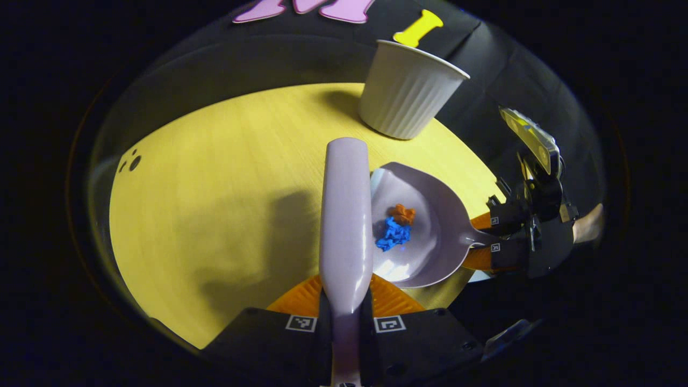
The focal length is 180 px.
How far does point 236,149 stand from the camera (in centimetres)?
24.0

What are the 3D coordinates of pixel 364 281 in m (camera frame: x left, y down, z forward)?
(-0.013, 0.061, 0.098)

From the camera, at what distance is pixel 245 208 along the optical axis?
0.646 feet

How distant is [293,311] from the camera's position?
76 millimetres

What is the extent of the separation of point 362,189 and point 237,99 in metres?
0.46

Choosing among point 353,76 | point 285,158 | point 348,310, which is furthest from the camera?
point 353,76

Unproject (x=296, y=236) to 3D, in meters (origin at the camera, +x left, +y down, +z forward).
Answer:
(0.056, 0.054, 0.193)

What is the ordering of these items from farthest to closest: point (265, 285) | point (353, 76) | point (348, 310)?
point (353, 76), point (265, 285), point (348, 310)

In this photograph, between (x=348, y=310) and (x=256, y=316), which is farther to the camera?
(x=348, y=310)

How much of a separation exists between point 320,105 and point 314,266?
1.228 ft

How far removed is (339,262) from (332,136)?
0.26 m

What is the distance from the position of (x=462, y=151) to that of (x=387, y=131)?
218 mm

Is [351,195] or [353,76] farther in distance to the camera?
[353,76]

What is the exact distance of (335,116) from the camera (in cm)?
33.1

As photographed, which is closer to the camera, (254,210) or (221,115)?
(254,210)

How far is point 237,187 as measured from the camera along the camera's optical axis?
20.9 cm

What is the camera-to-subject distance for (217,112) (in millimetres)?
280

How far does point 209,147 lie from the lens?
0.23m

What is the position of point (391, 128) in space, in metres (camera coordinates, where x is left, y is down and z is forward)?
(-0.089, -0.146, 0.292)

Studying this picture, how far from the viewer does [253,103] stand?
31.8 centimetres

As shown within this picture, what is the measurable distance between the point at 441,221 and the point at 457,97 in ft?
2.03

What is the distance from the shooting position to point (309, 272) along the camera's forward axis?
0.17 meters

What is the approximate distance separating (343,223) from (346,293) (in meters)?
0.05
